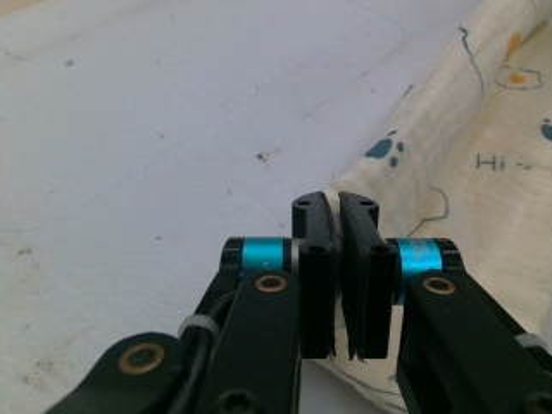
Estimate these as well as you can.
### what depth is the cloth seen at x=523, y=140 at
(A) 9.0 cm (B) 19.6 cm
(B) 19.6 cm

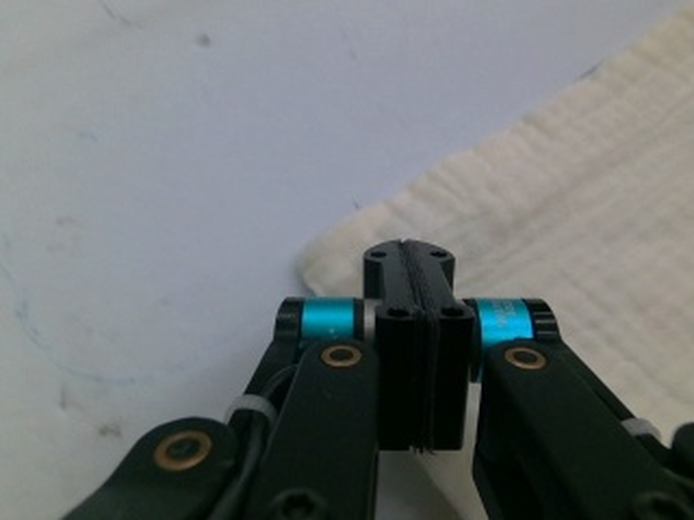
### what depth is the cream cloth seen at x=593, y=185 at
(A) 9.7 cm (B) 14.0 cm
(B) 14.0 cm

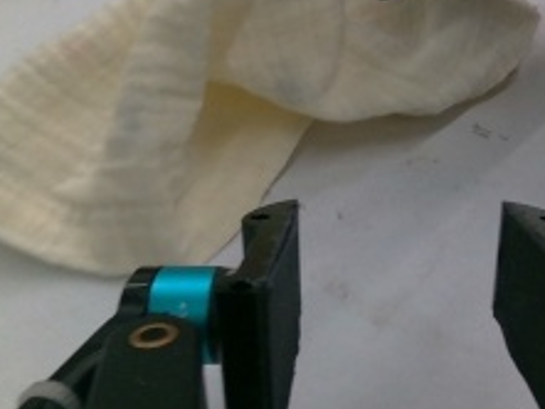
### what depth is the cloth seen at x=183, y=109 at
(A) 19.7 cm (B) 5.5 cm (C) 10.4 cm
(A) 19.7 cm

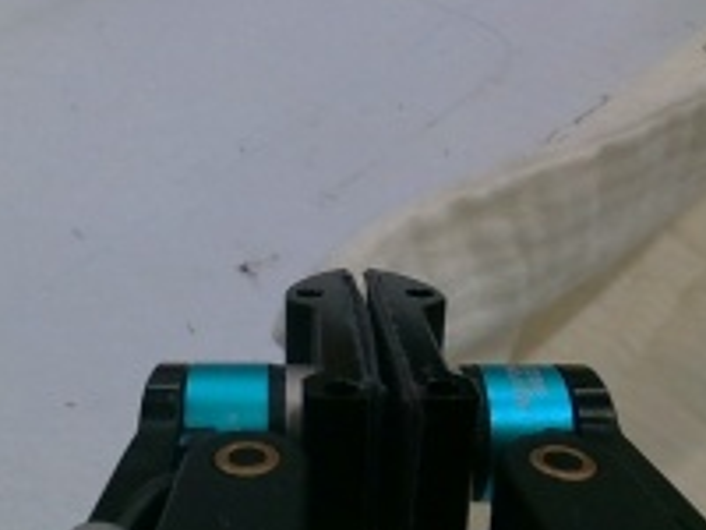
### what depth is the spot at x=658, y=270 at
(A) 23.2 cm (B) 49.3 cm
(A) 23.2 cm

